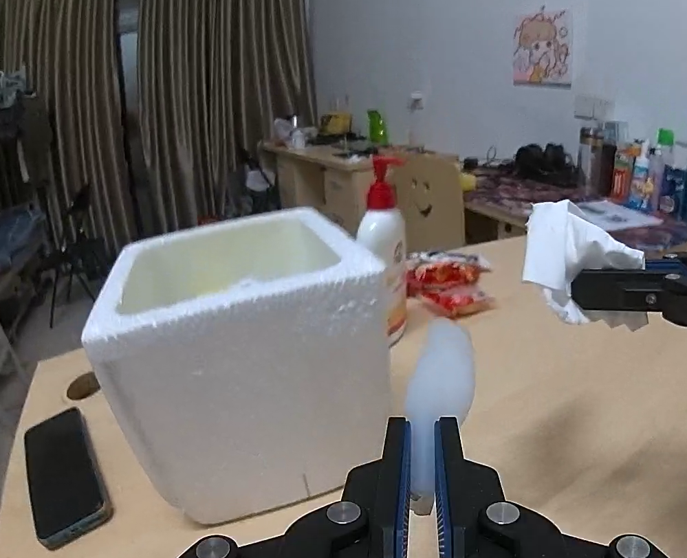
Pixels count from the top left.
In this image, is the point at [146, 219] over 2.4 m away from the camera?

Yes

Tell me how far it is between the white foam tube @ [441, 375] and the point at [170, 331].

0.138 m

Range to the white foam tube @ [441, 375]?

0.138 m

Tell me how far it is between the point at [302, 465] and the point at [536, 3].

1.730 m

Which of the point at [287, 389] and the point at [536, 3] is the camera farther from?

The point at [536, 3]

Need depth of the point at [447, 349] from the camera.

0.149 m

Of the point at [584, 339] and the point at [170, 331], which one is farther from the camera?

The point at [584, 339]

